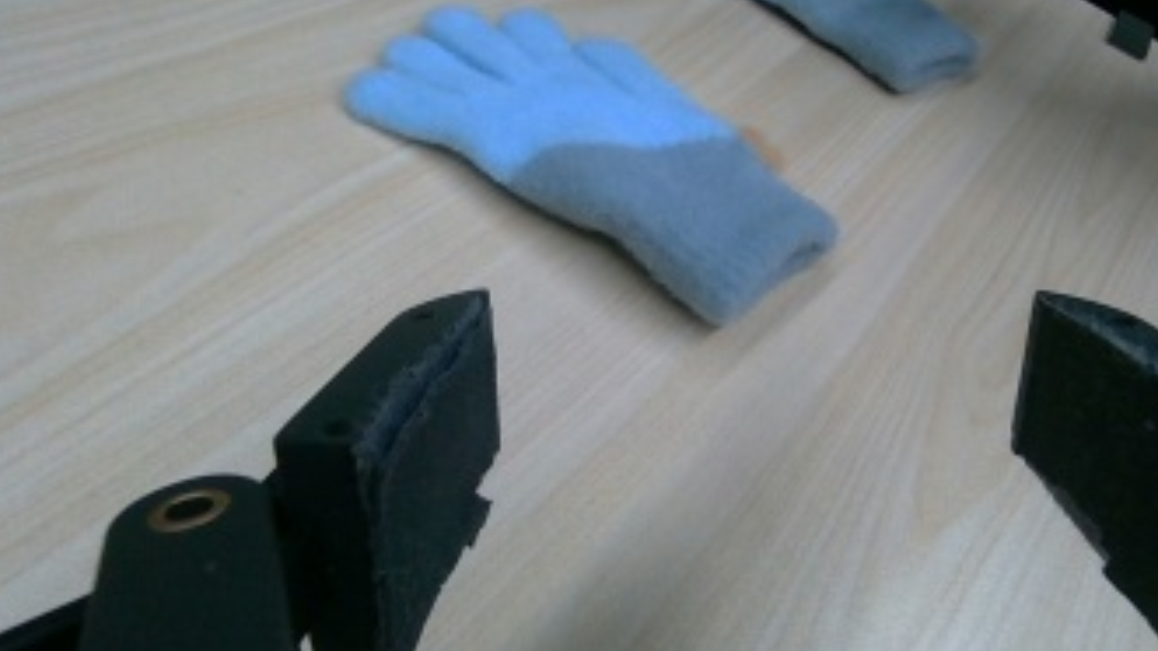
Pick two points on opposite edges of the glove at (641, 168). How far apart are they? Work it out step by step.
Real size ≈ 13.4 cm
Edge pixels: (409, 35), (809, 265)
Apparent size = √((809 - 409)² + (265 - 35)²) = 461 px
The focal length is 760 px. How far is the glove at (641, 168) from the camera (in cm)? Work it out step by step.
Depth = focal length · real size / apparent size = 760 · 13.4 / 461 = 22.1 cm
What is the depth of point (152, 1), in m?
0.21
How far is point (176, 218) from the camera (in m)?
0.17
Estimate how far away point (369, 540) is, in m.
0.07
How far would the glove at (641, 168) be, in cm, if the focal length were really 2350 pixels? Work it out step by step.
Depth = focal length · real size / apparent size = 2350 · 13.4 / 461 = 68.3 cm
